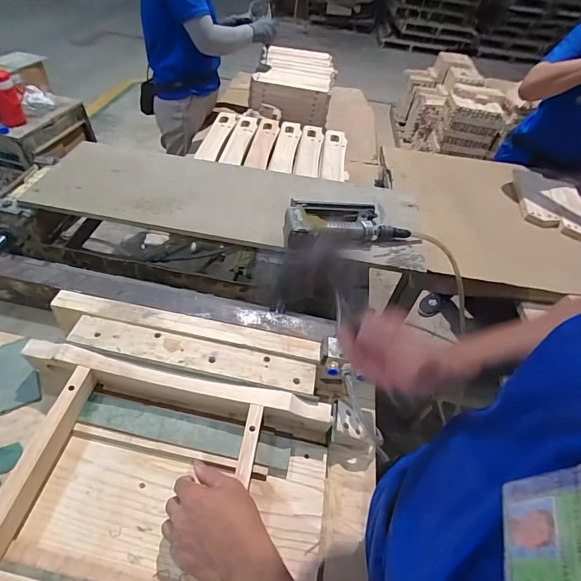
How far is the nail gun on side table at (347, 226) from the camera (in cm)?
75.3
